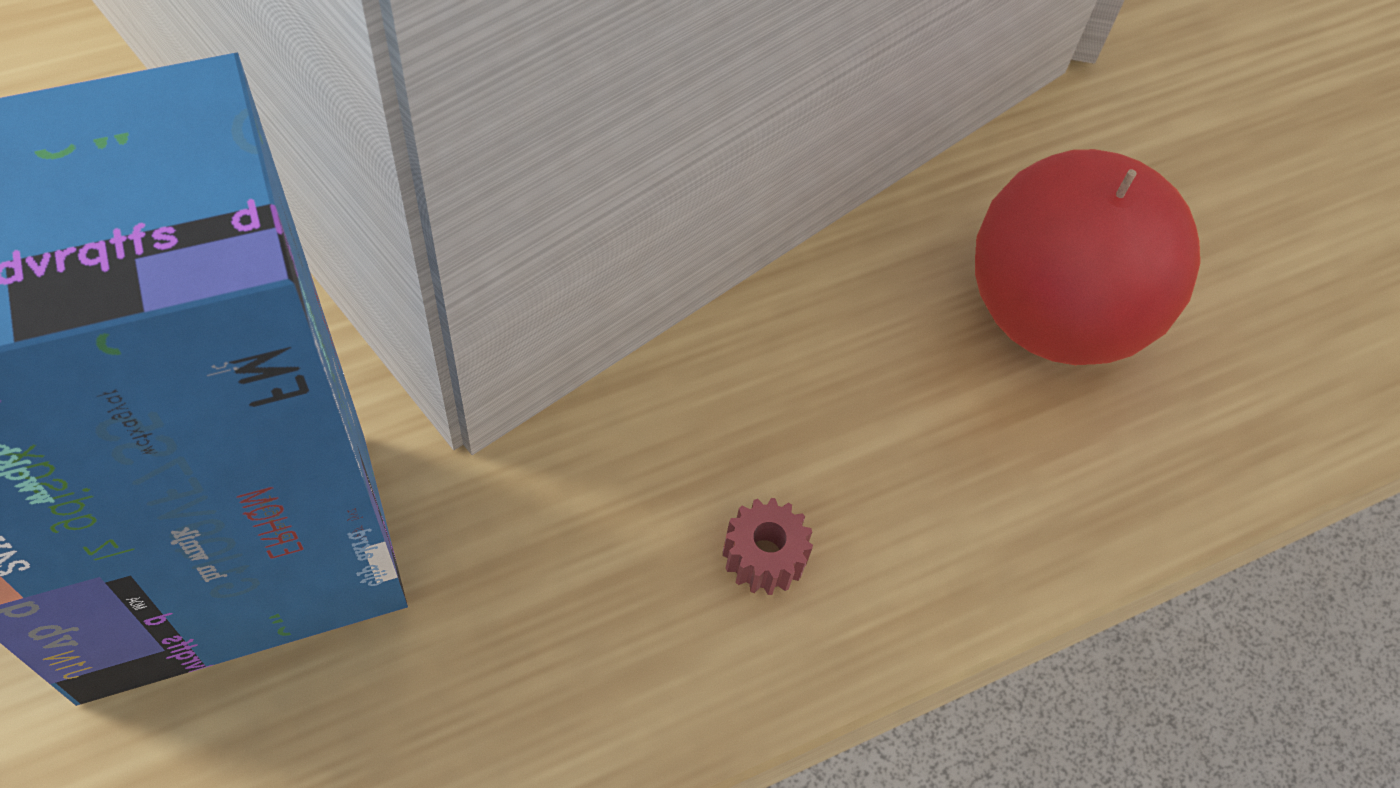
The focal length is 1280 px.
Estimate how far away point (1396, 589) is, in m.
1.124
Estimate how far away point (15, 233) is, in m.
0.228
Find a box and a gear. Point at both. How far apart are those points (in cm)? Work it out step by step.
Box: pixel (168, 393), depth ≈ 24.3 cm
Gear: pixel (774, 531), depth ≈ 38.0 cm
Gap across the image ≈ 13.0 cm
Depth gap = 38.0 − 24.3 = 13.7 cm
Distance = √(gap across the image² + depth gap²) = √(13.0² + 13.7²) = 18.9 cm
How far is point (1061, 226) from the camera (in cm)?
38.1
